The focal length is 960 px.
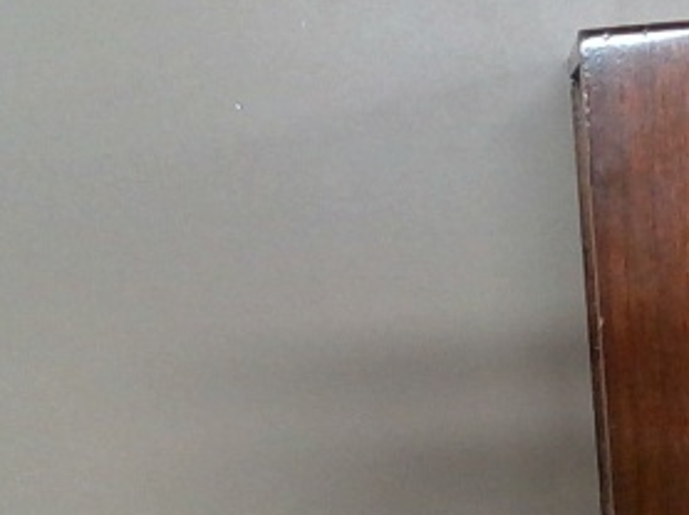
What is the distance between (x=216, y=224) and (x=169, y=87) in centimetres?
8.7

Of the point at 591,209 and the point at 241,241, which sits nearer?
the point at 591,209

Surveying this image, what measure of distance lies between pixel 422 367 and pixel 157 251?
0.18 meters

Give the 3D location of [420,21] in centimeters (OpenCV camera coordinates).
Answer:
(4.5, -14.0, 56.4)

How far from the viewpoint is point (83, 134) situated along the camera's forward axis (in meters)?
0.61

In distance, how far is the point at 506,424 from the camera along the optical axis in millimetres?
591

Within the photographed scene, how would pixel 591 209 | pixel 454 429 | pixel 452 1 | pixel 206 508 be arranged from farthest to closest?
1. pixel 206 508
2. pixel 454 429
3. pixel 452 1
4. pixel 591 209

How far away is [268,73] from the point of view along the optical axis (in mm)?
586

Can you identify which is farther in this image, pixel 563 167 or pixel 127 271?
pixel 127 271

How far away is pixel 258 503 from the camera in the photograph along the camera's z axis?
63.0 cm

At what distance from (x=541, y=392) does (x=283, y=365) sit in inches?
6.32

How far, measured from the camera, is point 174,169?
0.61 meters

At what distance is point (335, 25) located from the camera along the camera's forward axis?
574 millimetres

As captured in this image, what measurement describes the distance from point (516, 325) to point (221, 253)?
0.19 metres

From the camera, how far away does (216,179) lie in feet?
1.98

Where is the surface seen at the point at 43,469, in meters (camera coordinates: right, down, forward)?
(-0.189, 0.135, 0.655)

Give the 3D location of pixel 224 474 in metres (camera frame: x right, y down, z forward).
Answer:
(-0.074, 0.137, 0.631)

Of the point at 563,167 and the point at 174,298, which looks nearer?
the point at 563,167

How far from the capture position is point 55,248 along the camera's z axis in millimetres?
630

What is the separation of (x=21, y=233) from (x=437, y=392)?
0.907 ft

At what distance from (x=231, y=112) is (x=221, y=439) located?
0.672 feet

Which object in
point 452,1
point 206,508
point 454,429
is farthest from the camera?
point 206,508

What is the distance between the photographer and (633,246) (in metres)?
0.36
